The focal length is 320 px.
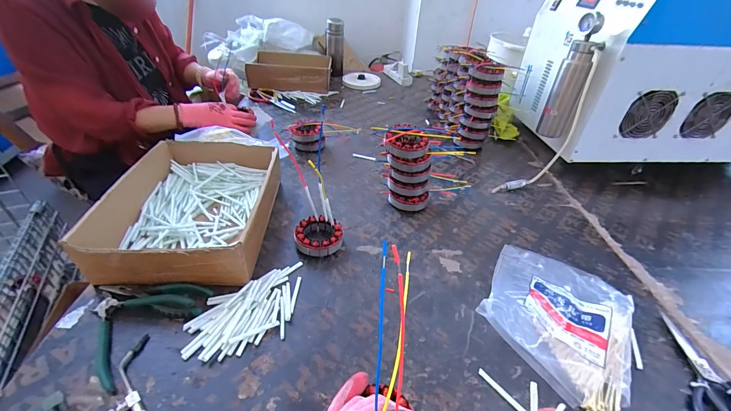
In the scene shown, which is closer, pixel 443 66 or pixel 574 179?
pixel 574 179

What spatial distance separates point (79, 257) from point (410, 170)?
0.540 m

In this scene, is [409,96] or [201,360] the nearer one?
[201,360]

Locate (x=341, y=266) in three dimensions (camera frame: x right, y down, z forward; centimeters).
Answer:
(-4.2, 10.6, 55.1)

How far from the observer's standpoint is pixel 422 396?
394 mm

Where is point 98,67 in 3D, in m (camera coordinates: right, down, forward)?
(-0.627, -0.325, 0.748)

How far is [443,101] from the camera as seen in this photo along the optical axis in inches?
40.27

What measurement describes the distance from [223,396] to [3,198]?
1.099m

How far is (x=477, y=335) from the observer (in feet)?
1.519

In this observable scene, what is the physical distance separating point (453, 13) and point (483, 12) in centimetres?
12.2

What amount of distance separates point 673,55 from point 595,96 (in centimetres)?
14.6

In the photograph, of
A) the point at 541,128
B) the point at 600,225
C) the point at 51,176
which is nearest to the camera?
the point at 600,225

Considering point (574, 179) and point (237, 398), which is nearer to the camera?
point (237, 398)

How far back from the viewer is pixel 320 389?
0.391m

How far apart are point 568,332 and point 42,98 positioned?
117.5 cm

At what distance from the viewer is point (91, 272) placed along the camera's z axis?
0.471 m

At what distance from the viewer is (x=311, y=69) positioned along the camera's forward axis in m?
1.114

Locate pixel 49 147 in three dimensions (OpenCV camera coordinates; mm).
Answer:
(-857, -157, 863)

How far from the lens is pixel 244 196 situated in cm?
65.7

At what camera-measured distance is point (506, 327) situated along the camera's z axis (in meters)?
0.406

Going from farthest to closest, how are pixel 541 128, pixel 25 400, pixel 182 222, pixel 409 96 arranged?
1. pixel 409 96
2. pixel 541 128
3. pixel 182 222
4. pixel 25 400

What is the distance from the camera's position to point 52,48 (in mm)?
663

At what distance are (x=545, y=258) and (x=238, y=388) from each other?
53.2cm
